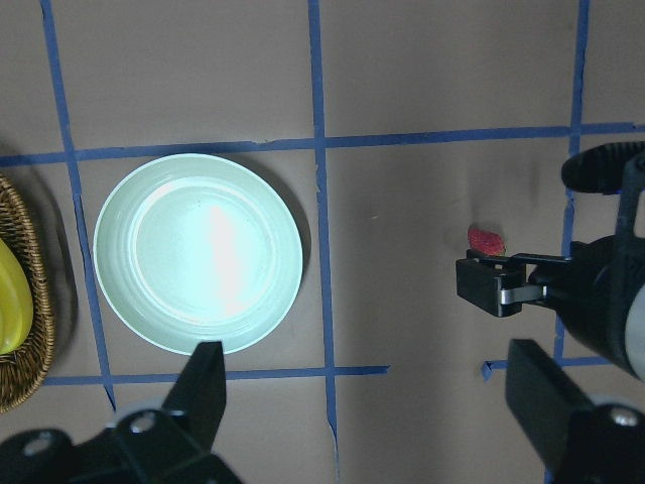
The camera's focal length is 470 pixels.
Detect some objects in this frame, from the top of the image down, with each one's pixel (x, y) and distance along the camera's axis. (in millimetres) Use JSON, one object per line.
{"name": "light green plate", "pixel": [189, 249], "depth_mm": 460}
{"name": "brown wicker basket", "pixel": [22, 370], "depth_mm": 476}

